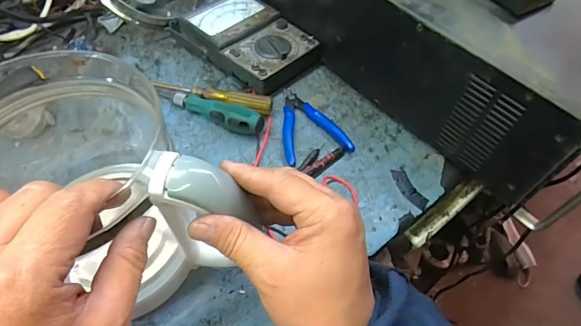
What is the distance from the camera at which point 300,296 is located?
23.0cm

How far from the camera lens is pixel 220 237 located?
246mm

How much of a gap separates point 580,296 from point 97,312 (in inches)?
57.32

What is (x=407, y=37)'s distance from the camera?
41.1 cm

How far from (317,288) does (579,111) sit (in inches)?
10.67

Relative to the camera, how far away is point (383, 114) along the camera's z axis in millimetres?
507

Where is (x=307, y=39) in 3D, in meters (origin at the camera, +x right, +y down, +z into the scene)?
(0.023, -0.165, 0.524)

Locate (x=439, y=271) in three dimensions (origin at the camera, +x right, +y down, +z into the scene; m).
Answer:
(0.452, 0.330, 1.187)

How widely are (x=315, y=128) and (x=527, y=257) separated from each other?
109.2 centimetres

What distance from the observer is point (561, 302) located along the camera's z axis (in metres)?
1.189

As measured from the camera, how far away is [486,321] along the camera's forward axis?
1097mm

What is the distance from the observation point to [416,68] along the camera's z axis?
16.83 inches

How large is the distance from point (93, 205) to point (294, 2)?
1.384ft

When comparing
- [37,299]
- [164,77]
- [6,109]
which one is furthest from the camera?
[164,77]

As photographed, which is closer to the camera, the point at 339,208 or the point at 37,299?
the point at 37,299

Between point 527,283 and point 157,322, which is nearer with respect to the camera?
point 157,322

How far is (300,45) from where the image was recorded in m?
0.519

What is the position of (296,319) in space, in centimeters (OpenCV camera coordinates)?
(0.4, 9.2, 23.1)

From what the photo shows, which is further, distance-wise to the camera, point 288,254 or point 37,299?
point 288,254

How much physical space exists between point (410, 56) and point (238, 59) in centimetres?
20.8

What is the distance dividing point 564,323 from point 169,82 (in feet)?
4.203

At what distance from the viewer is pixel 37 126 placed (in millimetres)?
458

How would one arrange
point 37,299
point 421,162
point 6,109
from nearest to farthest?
point 37,299 → point 6,109 → point 421,162
